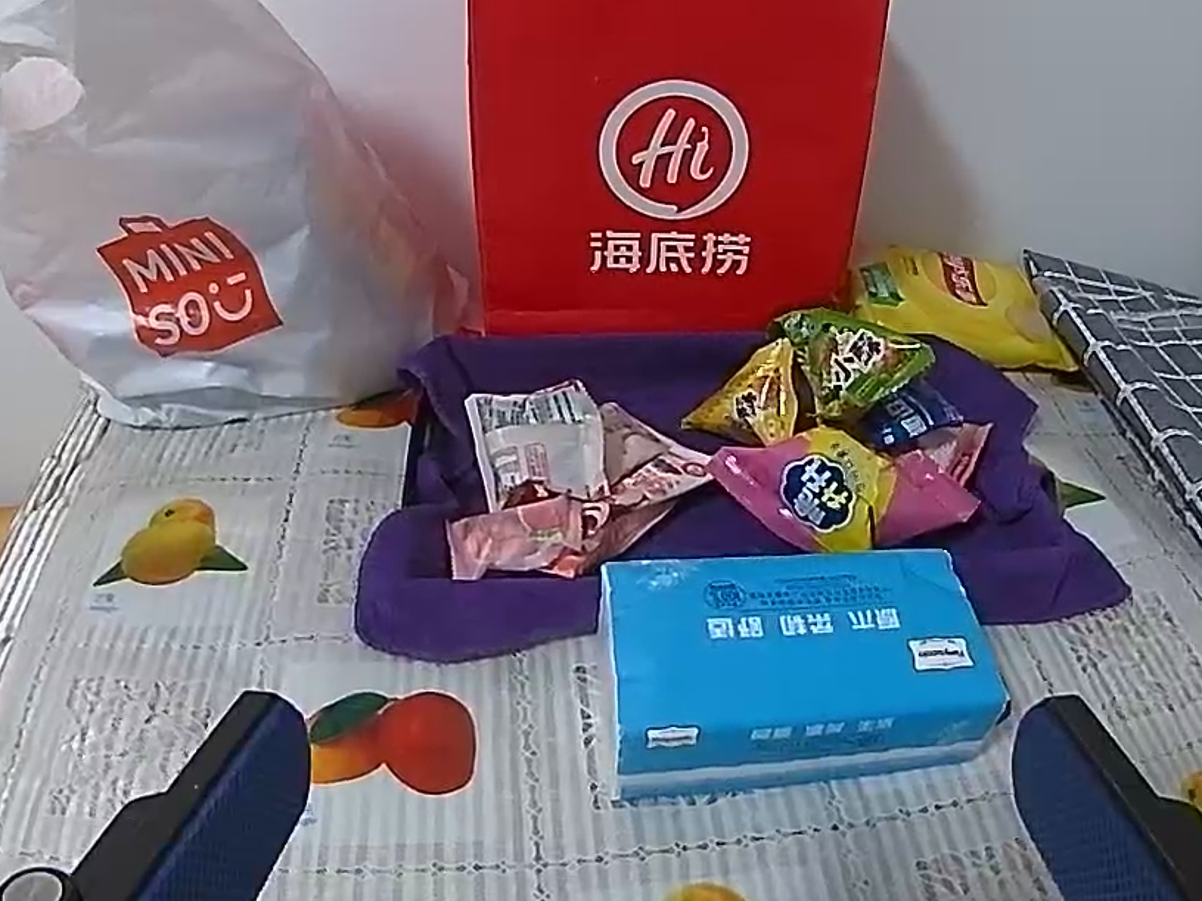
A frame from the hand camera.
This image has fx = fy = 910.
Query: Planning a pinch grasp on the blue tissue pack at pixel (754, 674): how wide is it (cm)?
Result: 9.4 cm
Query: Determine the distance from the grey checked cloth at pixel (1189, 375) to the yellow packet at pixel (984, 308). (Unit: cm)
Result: 17.8 cm
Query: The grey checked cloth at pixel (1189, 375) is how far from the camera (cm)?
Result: 61.0 cm
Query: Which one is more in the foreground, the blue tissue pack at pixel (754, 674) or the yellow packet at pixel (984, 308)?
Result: The blue tissue pack
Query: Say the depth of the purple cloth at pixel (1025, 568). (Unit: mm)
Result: 421 mm
